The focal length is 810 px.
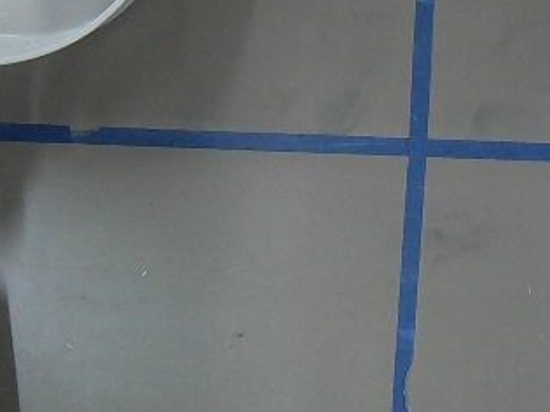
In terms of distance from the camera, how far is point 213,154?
443 millimetres

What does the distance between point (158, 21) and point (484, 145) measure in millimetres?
188

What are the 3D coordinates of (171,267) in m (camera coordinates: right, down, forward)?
(-0.058, 0.035, 0.454)

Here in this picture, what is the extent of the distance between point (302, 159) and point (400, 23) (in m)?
0.089

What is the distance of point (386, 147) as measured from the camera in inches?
17.14

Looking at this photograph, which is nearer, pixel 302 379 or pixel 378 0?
pixel 378 0

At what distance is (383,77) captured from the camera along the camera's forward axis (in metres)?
0.430

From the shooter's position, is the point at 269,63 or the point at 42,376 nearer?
the point at 269,63

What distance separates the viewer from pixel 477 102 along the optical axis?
1.405 ft

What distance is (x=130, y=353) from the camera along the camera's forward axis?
463 millimetres

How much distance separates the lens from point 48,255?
45.8cm

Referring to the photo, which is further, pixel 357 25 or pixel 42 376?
pixel 42 376

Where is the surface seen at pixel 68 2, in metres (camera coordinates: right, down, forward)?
(-0.111, -0.109, 0.436)

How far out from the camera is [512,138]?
43.0 centimetres

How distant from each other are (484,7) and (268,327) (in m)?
0.210

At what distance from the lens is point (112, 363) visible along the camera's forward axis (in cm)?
46.5

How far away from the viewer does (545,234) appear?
1.430ft

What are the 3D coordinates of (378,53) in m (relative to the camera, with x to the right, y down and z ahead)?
(0.055, -0.082, 0.429)

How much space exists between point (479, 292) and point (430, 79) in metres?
0.120

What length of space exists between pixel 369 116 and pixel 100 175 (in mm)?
151

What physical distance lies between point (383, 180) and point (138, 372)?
0.580 ft
